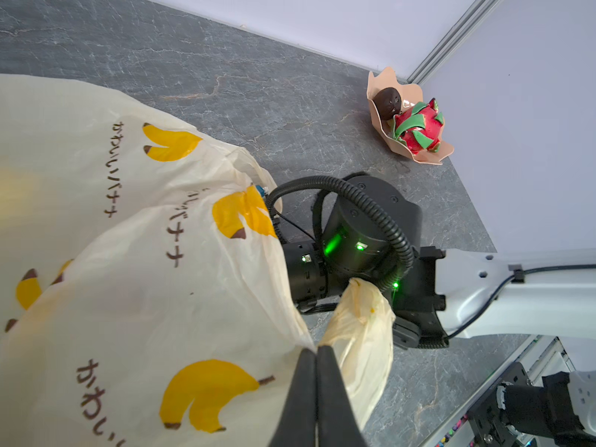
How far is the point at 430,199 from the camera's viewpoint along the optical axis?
1.862 feet

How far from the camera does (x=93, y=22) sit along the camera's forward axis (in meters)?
0.36

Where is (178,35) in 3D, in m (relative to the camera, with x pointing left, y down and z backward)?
(0.196, -0.290, -0.422)

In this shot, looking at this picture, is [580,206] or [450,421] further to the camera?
[580,206]

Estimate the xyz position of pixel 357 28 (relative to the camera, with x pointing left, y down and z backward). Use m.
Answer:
(-0.147, -0.445, -0.602)

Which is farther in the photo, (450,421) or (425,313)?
(450,421)

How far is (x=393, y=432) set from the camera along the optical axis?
32.1cm

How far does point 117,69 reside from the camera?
1.149 ft

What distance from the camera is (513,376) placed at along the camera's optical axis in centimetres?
44.6

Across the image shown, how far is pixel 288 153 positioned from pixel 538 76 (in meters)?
0.63

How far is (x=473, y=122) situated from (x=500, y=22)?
0.23 m

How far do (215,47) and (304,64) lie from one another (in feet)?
0.64

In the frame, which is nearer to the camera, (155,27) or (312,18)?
(155,27)

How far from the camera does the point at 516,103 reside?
1.946 feet

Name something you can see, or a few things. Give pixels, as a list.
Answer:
- bag [104,232]

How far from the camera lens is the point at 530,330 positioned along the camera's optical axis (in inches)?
7.52

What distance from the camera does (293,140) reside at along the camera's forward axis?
445 millimetres

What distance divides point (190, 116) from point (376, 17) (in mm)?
522
